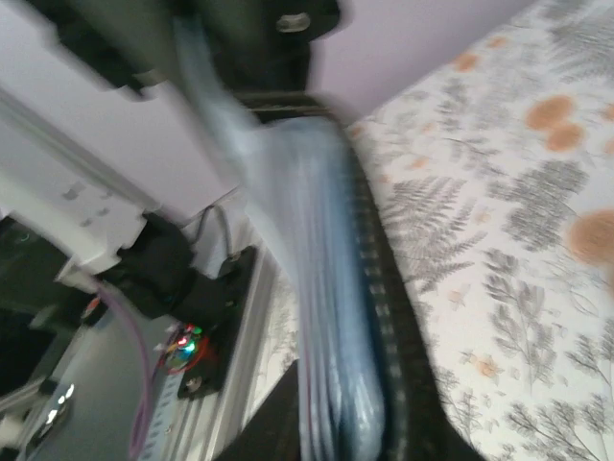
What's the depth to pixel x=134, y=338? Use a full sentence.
The z-distance from the camera to pixel x=134, y=338 is 0.657 m.

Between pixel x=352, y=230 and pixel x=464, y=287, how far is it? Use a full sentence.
Going straight from pixel x=464, y=287 to pixel x=352, y=230 covers 0.256 m.

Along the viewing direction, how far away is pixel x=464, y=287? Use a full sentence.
The camera sees pixel x=464, y=287 at a depth of 0.295 m.

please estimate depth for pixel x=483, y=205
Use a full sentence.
Pixel x=483, y=205 appears at a camera distance of 0.330 m.

